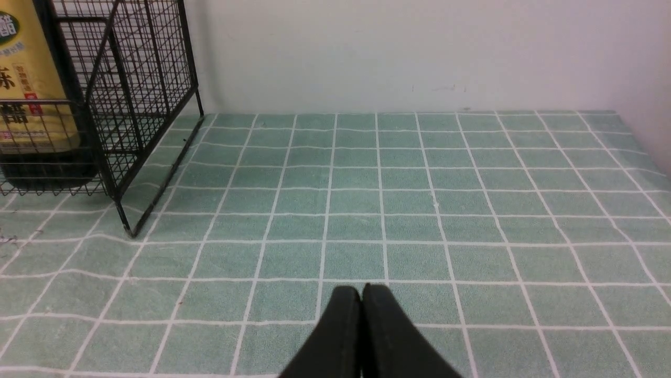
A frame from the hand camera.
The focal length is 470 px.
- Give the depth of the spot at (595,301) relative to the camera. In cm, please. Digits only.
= 32.8
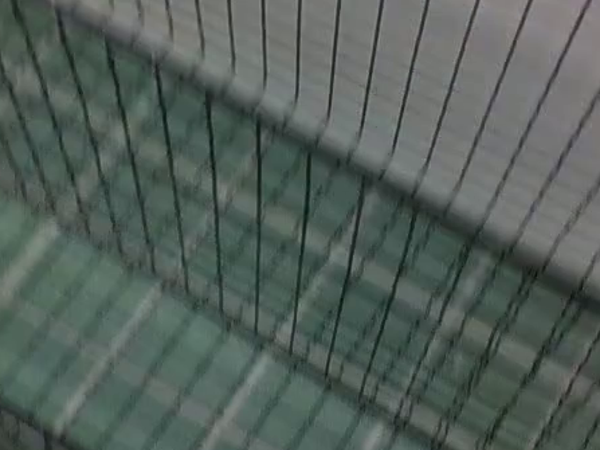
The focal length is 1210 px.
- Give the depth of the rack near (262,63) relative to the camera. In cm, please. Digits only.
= 45.7
